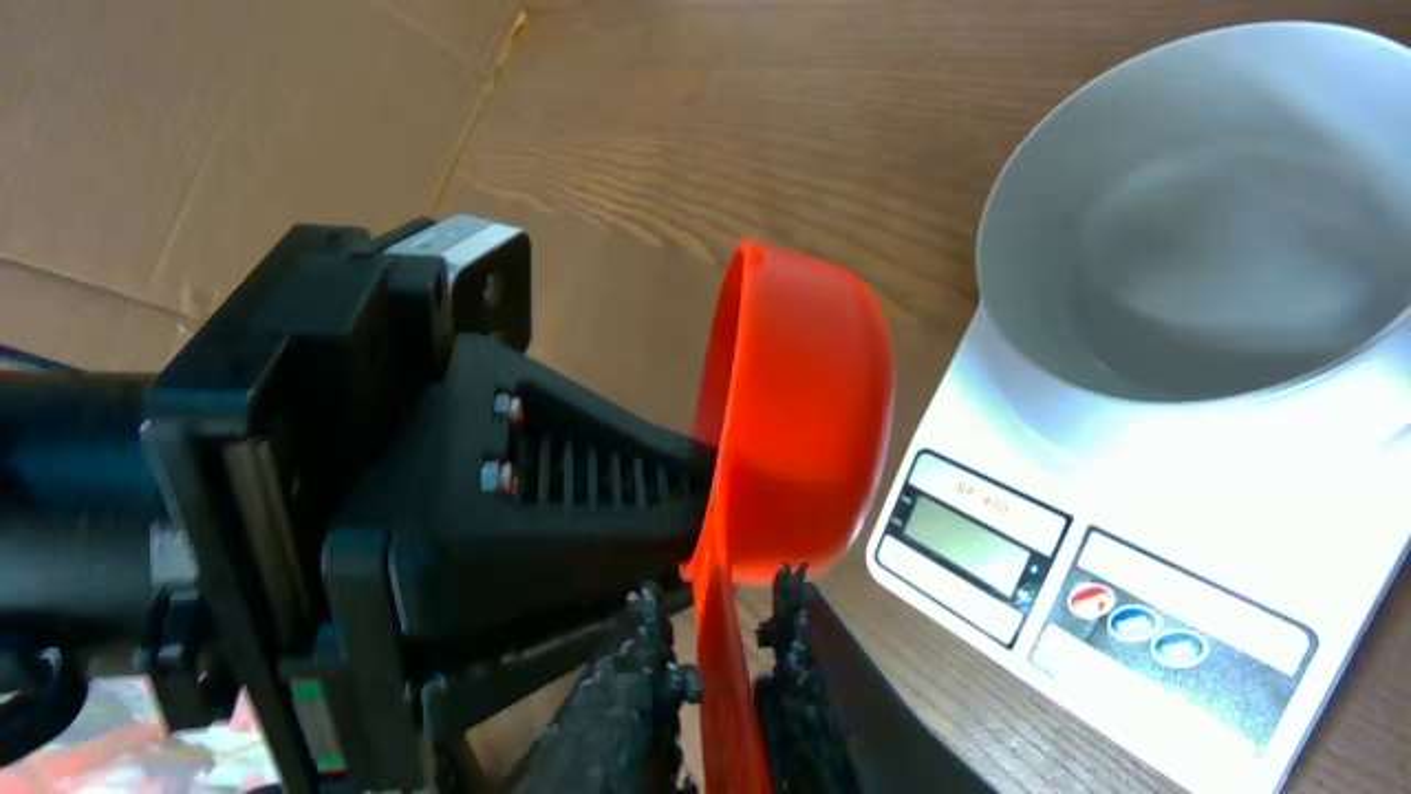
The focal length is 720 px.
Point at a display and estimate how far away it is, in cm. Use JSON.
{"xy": [953, 537], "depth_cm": 28.9}
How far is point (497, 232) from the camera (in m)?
0.182
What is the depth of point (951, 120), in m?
0.374
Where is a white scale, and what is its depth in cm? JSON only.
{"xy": [1154, 550], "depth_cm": 23.8}
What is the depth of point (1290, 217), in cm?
22.3
